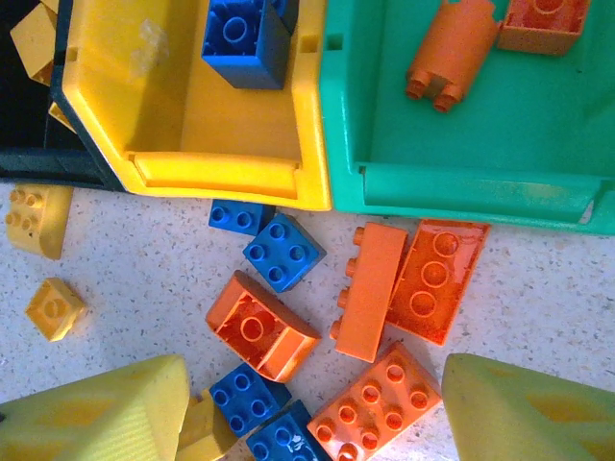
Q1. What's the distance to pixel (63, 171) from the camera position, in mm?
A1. 227

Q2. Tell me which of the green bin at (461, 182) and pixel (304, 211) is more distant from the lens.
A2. pixel (304, 211)

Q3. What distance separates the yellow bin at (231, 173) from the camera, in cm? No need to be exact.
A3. 19

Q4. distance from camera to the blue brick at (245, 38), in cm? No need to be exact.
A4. 19

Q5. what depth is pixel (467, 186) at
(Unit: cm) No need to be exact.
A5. 16

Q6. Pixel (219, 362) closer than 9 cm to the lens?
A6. No

